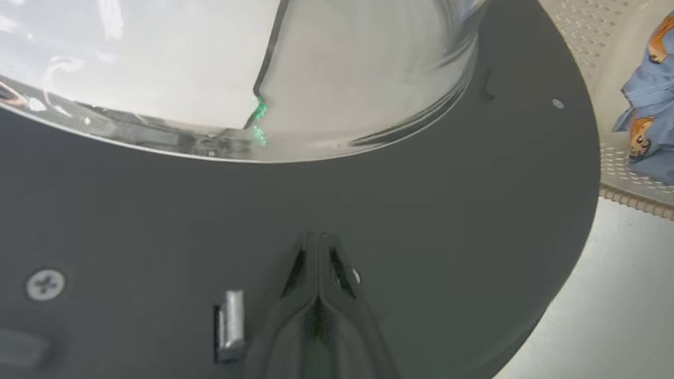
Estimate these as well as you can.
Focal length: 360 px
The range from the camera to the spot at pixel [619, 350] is 430 millimetres.
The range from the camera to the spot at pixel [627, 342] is 423 millimetres.
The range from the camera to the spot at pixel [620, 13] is 399 millimetres.
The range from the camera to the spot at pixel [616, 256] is 440 millimetres.
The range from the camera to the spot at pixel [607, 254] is 450 millimetres.
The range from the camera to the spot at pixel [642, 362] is 407 millimetres.
